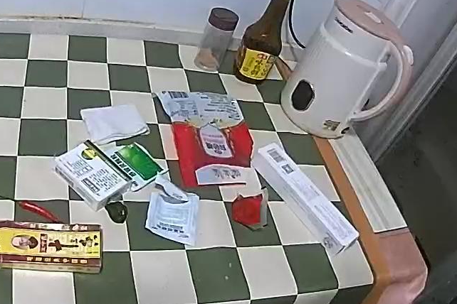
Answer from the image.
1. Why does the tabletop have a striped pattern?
It isn't striped; it's checkered
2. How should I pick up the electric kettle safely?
By its handle, keeping it upright
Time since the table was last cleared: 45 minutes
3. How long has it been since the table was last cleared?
45 minutes
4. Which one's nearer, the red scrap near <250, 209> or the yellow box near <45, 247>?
The yellow box is nearer.
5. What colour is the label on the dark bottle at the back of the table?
Yellow
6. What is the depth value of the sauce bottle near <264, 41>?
647 mm or so.
